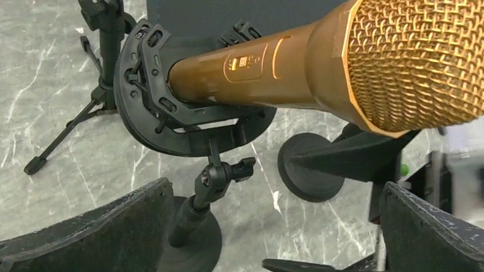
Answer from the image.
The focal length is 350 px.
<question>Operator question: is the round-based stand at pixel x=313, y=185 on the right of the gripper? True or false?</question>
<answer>True.</answer>
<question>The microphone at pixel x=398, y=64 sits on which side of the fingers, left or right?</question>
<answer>right</answer>
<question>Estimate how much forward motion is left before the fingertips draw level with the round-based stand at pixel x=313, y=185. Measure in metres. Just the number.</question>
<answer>0.199</answer>
